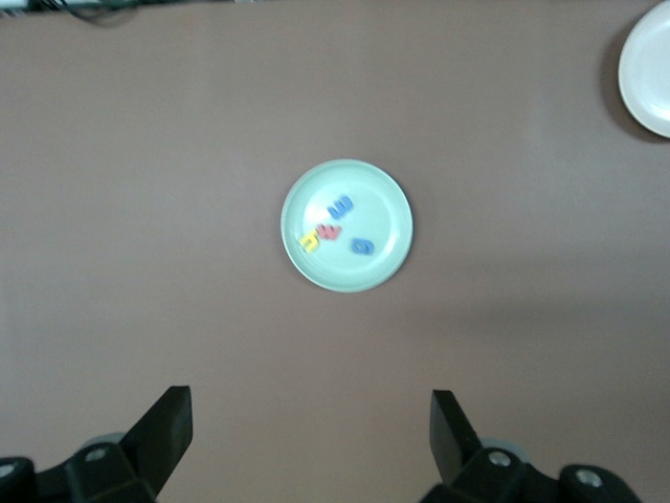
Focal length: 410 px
Input: Based on this photo, what's the distance between point (260, 106) and point (490, 159)?
A) 36.9 centimetres
B) 173.8 centimetres
C) 103.7 centimetres
D) 61.9 centimetres
Output: A
Input: what is distance of point (647, 126) to the camera
A) 125.1 centimetres
B) 58.4 centimetres
Output: B
Input: Give me the depth of point (242, 379).
A) 34.7 centimetres
B) 67.7 centimetres
C) 132.2 centimetres
D) 17.8 centimetres
Output: B
Input: Could you estimate how much farther point (327, 107) is from the camera than point (508, 462)?
A) 244.5 centimetres
B) 53.1 centimetres
C) 114.0 centimetres
D) 524.8 centimetres
Output: B
Input: I'd like the distance from the camera to point (490, 159).
A) 136.4 centimetres
B) 92.2 centimetres
C) 42.1 centimetres
D) 62.3 centimetres
Output: D
Input: I'm wondering how far point (242, 379) is from point (647, 126).
A) 47.9 centimetres
B) 73.2 centimetres
Output: B
Input: Where along the depth axis is point (230, 214), counting from the camera?
A) 130.5 centimetres
B) 92.5 centimetres
C) 65.6 centimetres
Output: C
